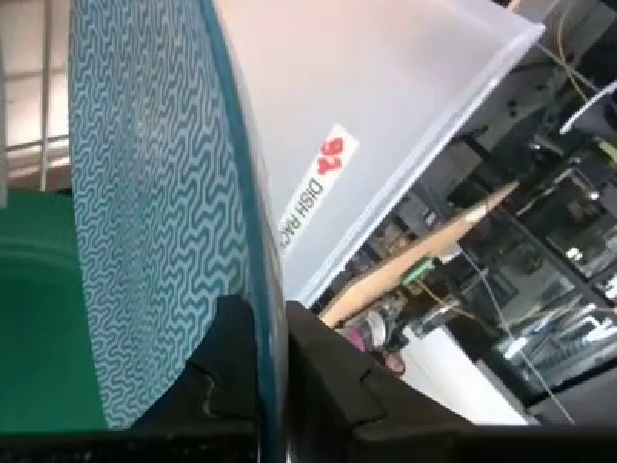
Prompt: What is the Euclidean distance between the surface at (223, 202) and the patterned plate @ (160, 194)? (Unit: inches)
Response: Roughly 1.5 inches

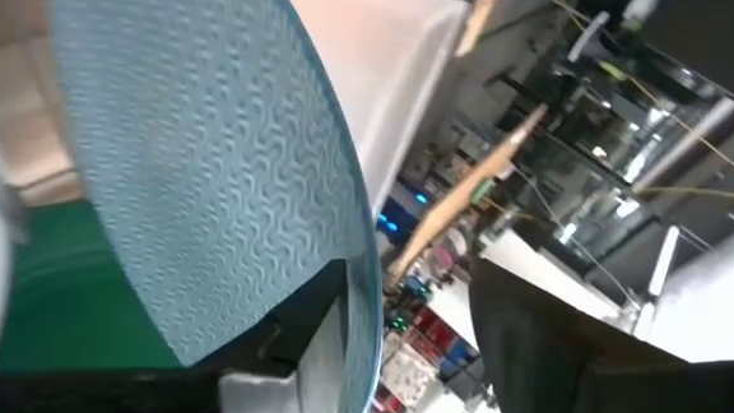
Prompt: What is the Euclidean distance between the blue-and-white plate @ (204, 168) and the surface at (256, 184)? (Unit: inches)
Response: Roughly 0.9 inches

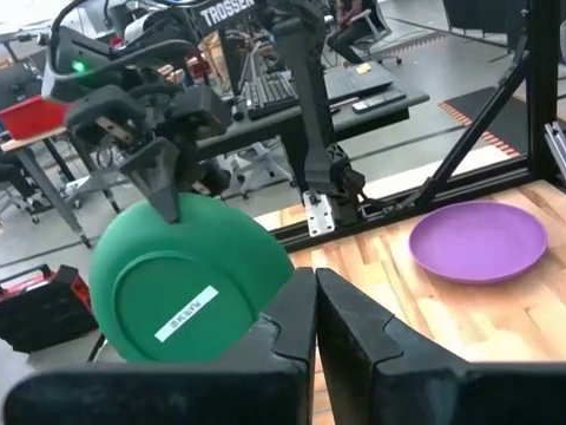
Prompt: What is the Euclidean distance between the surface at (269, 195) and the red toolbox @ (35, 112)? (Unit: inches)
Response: Roughly 66.1 inches

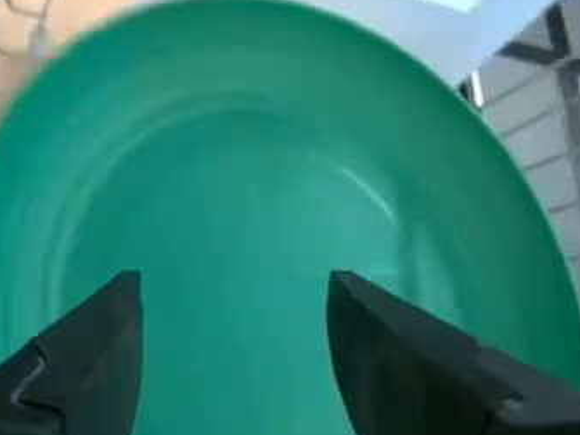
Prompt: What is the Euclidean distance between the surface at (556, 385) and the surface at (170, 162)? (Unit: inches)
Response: Roughly 6.6 inches

